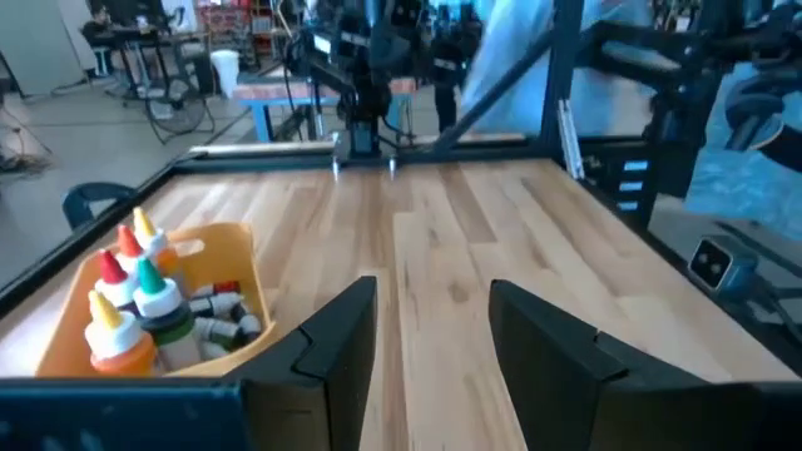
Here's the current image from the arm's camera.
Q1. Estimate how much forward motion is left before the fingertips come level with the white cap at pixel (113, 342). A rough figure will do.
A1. Approx. 11 centimeters.

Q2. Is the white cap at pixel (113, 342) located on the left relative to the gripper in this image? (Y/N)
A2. Y.

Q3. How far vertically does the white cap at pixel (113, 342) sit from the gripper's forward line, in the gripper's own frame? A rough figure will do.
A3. Down by 10 centimeters.

